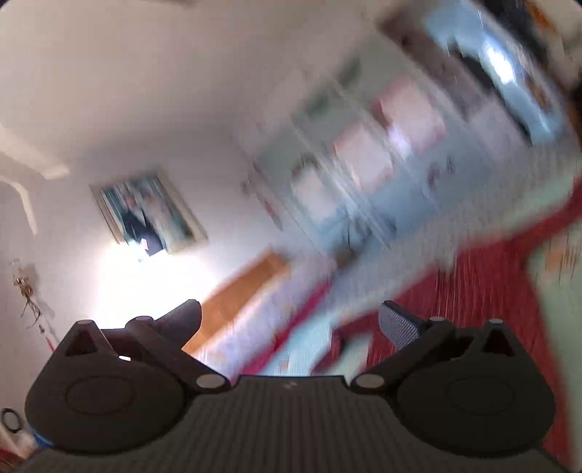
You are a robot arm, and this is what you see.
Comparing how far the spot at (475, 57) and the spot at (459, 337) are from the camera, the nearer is the spot at (459, 337).
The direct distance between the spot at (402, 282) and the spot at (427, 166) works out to 1.55 meters.
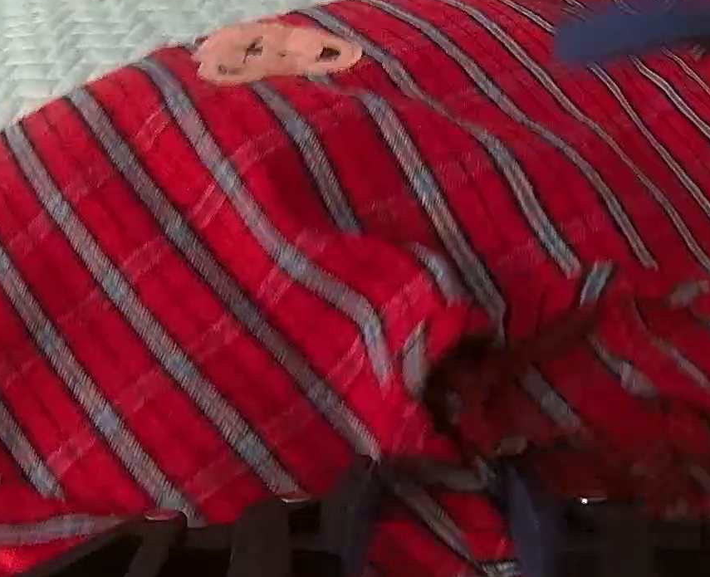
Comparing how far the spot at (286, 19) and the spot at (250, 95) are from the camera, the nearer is the spot at (250, 95).
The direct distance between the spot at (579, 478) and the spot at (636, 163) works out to 0.11 meters.
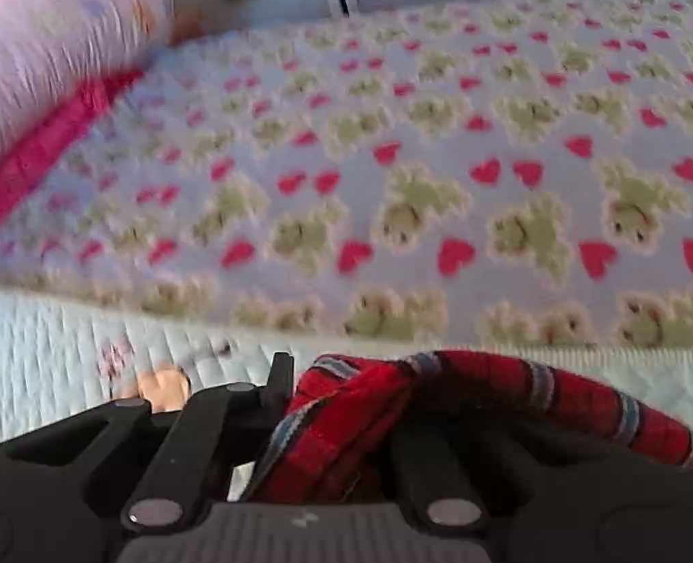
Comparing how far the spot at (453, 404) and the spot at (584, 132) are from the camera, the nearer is the spot at (453, 404).
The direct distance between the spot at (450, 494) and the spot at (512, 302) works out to 0.25 meters.
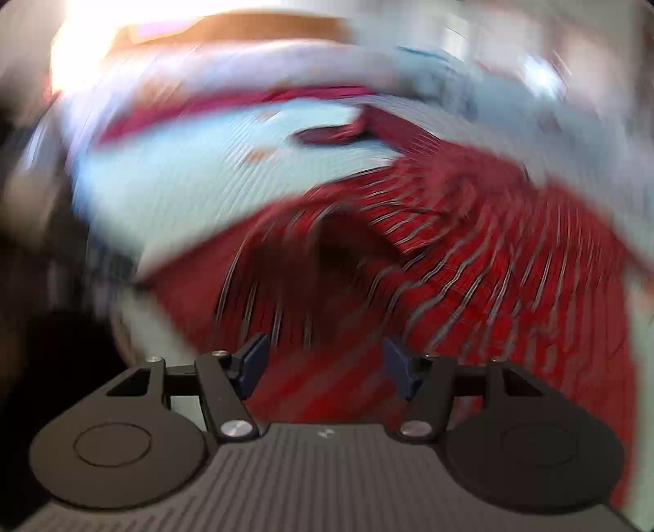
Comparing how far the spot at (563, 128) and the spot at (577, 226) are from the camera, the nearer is the spot at (577, 226).
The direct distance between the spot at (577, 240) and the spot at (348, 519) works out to 0.65 meters.
